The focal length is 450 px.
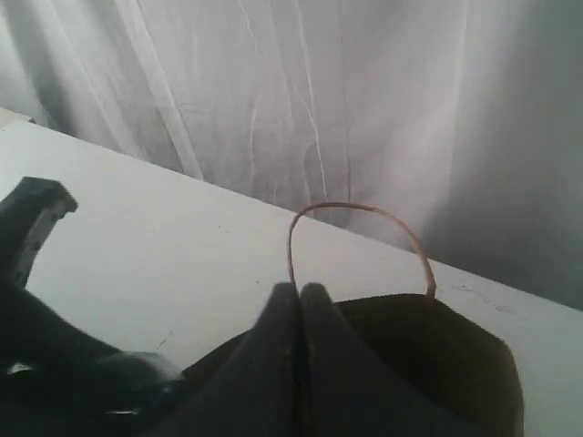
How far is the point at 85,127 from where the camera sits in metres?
1.065

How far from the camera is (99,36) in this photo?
81.1 cm

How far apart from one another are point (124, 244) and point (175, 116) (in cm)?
30.7

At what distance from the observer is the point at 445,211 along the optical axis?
632 mm

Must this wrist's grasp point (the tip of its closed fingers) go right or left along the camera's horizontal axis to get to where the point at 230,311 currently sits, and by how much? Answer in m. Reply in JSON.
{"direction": "left", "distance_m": 0.123}

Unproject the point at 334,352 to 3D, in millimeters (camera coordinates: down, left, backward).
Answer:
(28, -1, -84)

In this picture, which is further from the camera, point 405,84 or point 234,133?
point 234,133

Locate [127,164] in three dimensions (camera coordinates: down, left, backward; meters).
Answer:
(-0.064, 0.365, -0.801)

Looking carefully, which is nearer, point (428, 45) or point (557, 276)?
point (428, 45)

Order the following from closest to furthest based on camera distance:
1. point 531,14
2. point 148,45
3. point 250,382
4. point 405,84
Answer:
point 250,382
point 531,14
point 405,84
point 148,45

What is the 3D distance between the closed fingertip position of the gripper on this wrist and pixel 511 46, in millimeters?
434

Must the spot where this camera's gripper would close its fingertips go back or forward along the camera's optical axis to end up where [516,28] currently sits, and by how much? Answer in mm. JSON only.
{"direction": "forward", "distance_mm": 336}

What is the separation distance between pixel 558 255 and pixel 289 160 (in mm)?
420

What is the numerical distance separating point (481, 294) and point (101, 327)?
1.520 ft

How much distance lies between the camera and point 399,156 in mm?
646

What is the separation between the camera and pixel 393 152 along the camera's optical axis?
0.648 m

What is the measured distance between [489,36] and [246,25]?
32.8 centimetres

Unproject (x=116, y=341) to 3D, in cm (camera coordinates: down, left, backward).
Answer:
(17.0, 25.8, -53.1)

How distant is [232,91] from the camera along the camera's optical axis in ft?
2.409

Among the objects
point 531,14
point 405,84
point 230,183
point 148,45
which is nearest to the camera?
point 531,14

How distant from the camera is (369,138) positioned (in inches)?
25.96

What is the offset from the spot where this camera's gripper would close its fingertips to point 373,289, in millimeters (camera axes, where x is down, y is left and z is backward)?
(76, -53, -444)

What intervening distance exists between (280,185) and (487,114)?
41.2 cm

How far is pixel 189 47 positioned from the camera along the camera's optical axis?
2.355 ft

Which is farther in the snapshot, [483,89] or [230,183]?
[230,183]

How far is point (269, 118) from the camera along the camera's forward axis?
735 millimetres

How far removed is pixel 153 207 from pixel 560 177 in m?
0.566
